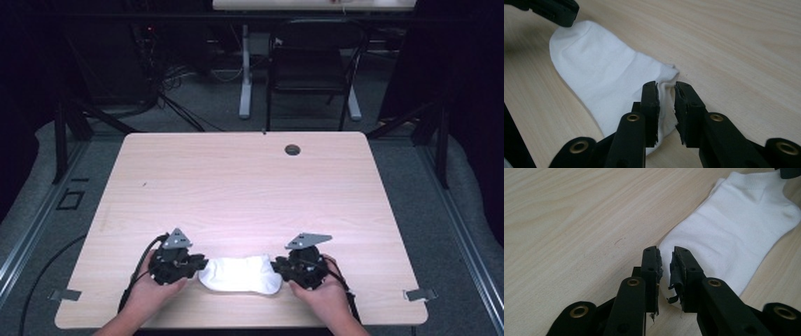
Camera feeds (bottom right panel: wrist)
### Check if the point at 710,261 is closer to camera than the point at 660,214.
yes

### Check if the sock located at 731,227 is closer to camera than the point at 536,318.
no

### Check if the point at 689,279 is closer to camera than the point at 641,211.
yes

